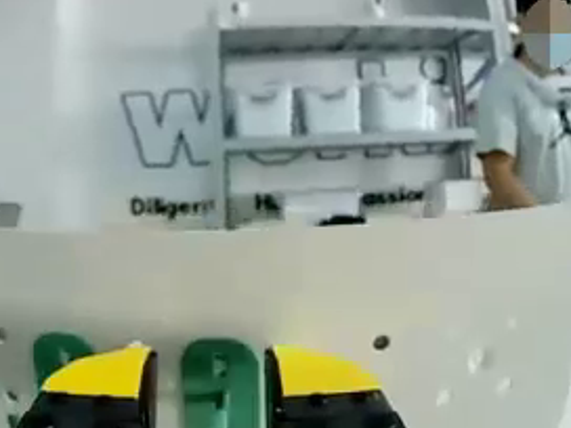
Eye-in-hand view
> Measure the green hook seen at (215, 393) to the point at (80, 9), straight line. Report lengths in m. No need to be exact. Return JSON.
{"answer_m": 2.9}
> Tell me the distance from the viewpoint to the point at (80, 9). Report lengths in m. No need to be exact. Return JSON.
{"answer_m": 2.4}
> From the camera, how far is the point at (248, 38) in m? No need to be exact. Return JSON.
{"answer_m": 2.1}
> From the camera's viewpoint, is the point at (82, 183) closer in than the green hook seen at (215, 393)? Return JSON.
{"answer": false}
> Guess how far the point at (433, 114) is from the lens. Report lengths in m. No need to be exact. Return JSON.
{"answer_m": 2.1}
